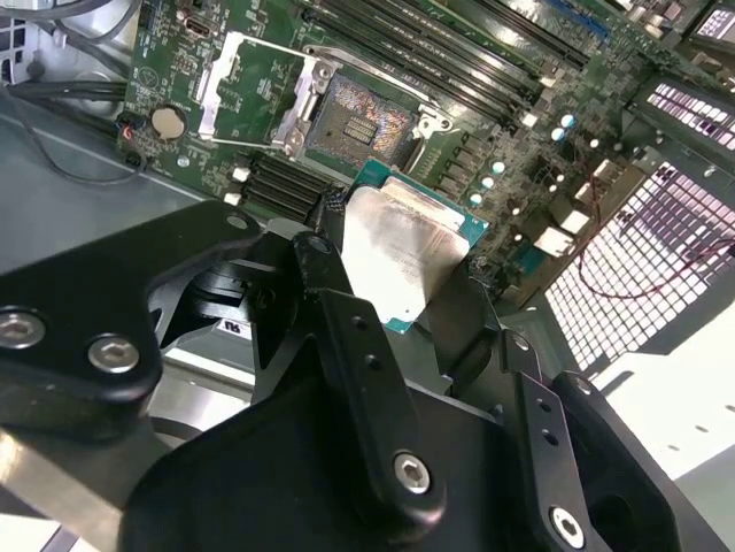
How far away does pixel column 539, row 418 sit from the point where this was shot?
3 inches
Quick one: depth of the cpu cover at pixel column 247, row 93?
11 inches
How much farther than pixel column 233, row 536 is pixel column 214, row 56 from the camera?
9 inches
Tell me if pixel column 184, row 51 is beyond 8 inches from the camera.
yes
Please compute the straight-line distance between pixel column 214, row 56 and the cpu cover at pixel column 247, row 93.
1 inch
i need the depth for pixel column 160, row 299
3 inches
